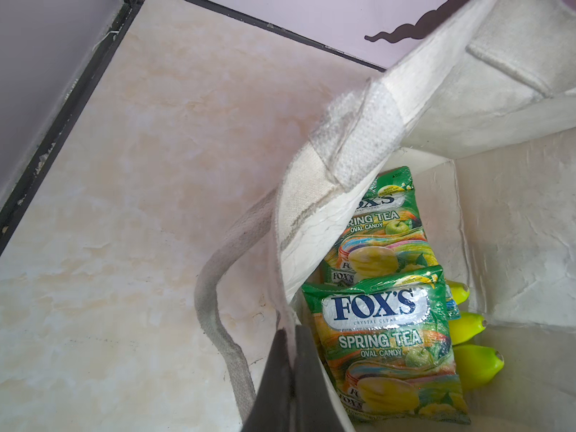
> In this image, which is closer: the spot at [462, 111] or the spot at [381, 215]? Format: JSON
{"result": "spot at [462, 111]"}
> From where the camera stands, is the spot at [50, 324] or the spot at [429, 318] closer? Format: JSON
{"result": "spot at [429, 318]"}
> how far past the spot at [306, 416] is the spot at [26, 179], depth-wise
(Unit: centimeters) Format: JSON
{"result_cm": 27.2}
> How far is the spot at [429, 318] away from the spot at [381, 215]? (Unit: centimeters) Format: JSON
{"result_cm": 10.7}
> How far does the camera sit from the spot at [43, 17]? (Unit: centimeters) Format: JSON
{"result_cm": 31.7}
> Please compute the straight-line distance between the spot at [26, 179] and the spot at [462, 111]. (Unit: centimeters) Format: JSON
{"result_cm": 51.1}
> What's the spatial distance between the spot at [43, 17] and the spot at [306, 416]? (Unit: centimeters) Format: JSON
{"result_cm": 51.3}
